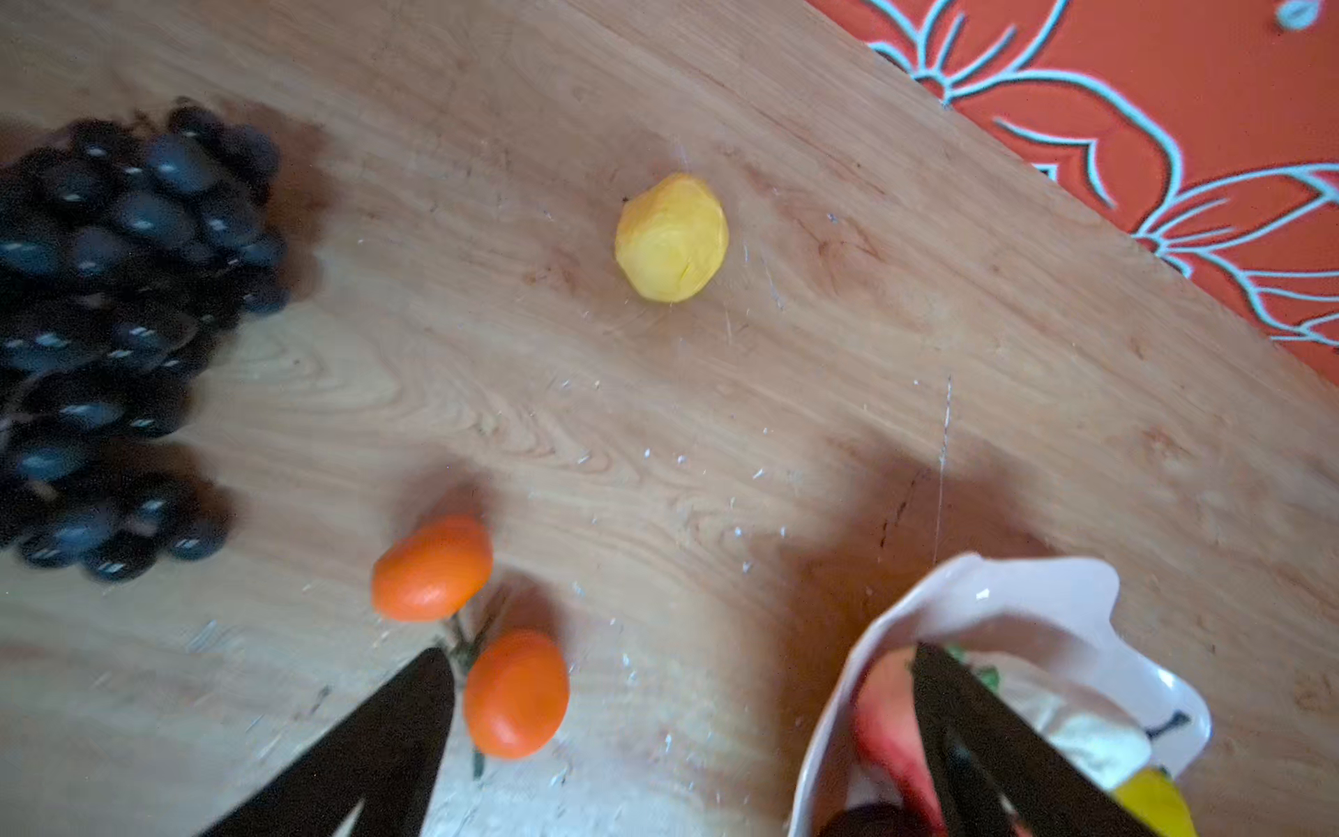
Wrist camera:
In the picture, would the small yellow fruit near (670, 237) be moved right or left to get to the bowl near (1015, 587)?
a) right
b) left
a

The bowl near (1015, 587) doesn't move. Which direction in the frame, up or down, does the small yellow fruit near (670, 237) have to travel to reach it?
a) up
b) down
b

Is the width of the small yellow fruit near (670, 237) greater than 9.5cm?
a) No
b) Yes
a

